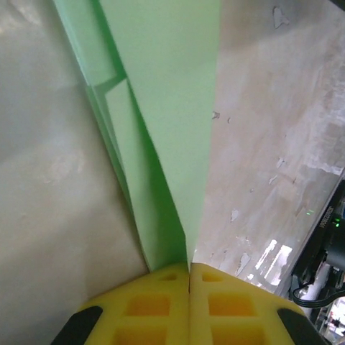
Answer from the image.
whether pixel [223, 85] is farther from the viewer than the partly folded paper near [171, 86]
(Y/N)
Y
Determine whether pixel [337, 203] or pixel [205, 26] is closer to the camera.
pixel [205, 26]
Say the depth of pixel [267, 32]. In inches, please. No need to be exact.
4
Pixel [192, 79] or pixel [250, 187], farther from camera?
pixel [250, 187]
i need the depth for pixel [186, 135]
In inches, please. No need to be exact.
3
